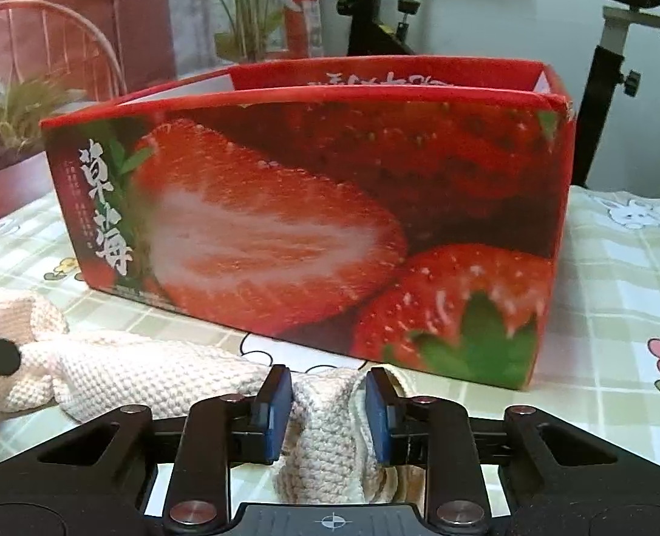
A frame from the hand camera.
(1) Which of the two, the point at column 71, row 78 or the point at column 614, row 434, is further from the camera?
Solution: The point at column 71, row 78 sits farther back.
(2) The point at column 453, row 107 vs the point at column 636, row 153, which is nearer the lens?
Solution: Looks like the point at column 453, row 107.
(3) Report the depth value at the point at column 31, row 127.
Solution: The point at column 31, row 127 sits about 21.5 inches away.
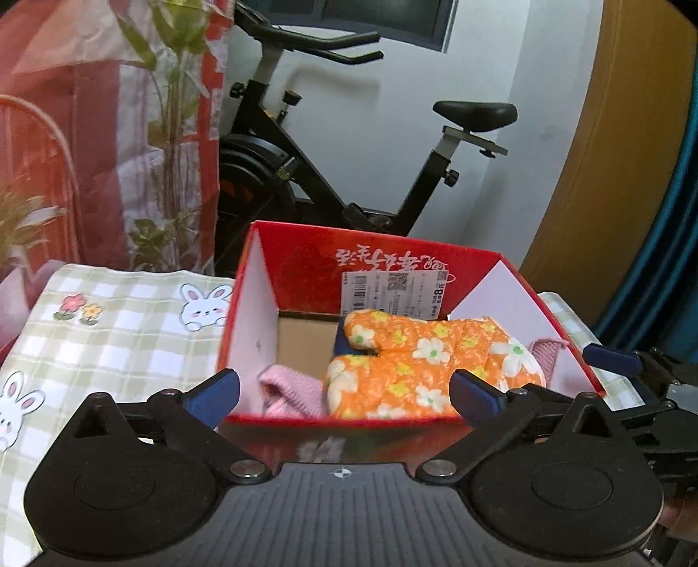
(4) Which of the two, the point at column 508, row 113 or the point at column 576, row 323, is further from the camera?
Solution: The point at column 508, row 113 sits farther back.
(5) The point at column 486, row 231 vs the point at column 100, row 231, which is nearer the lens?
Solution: Looks like the point at column 100, row 231.
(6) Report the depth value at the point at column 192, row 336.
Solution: The point at column 192, row 336 sits about 13.5 inches away.
